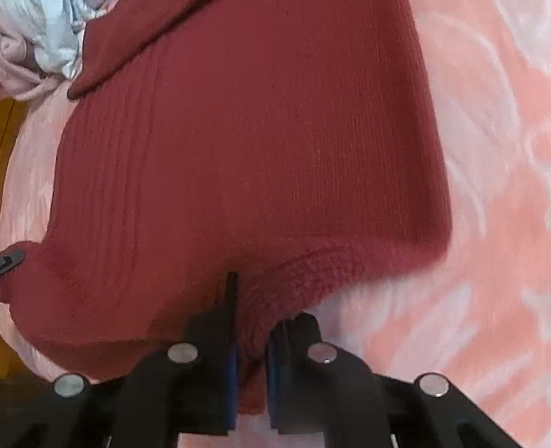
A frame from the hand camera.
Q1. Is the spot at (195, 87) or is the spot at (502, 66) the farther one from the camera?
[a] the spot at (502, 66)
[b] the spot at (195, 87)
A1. [b] the spot at (195, 87)

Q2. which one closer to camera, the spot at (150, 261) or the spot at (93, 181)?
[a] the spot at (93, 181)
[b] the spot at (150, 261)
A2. [b] the spot at (150, 261)

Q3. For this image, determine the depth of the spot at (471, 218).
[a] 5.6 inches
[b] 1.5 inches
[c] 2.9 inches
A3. [a] 5.6 inches

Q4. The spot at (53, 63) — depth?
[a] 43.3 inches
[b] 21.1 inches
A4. [b] 21.1 inches

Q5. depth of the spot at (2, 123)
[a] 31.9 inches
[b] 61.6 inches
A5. [b] 61.6 inches

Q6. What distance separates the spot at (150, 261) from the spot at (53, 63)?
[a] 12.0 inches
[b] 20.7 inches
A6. [b] 20.7 inches

